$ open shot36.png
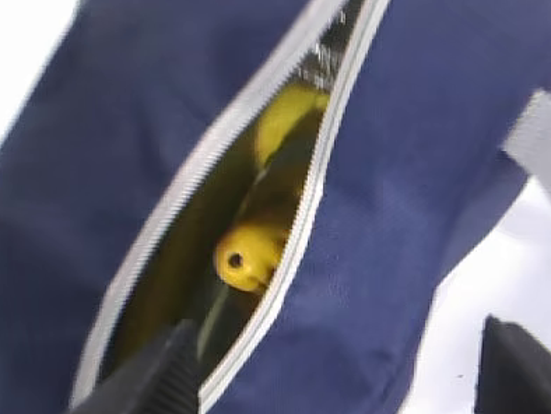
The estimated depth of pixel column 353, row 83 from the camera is 17.1 centimeters.
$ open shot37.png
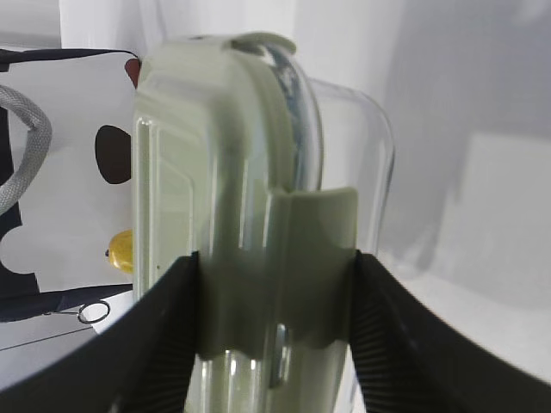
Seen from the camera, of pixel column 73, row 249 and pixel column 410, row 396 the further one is pixel column 73, row 249.
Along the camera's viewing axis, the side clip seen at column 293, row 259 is 9.5 centimeters out.
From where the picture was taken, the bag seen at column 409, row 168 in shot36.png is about 17.8 centimeters away.
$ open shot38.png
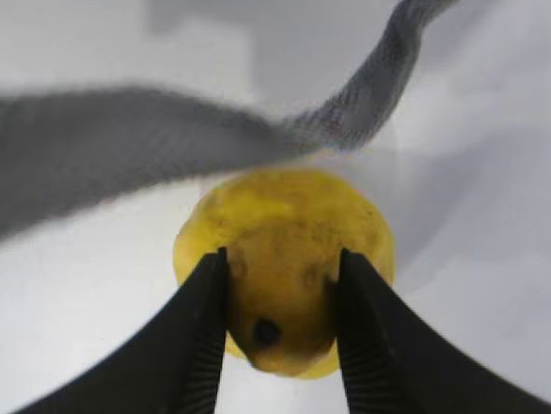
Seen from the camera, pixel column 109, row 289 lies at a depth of 18.1 centimeters.
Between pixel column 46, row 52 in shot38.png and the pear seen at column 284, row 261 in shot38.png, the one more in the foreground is the pear seen at column 284, row 261 in shot38.png.
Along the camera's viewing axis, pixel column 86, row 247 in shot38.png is 17.5 centimeters out.
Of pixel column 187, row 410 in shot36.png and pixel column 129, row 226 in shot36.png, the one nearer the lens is pixel column 187, row 410 in shot36.png.
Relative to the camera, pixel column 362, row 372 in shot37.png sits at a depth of 10.1 centimeters.
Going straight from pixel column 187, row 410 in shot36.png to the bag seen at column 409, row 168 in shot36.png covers 9.3 centimeters.
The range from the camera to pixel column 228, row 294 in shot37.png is 10.3 centimeters.
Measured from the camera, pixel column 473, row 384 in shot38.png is 6.6 centimeters away.
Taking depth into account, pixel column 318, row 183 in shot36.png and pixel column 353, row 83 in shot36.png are 2.7 centimeters apart.
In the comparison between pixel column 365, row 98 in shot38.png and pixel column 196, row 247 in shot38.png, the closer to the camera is pixel column 196, row 247 in shot38.png.
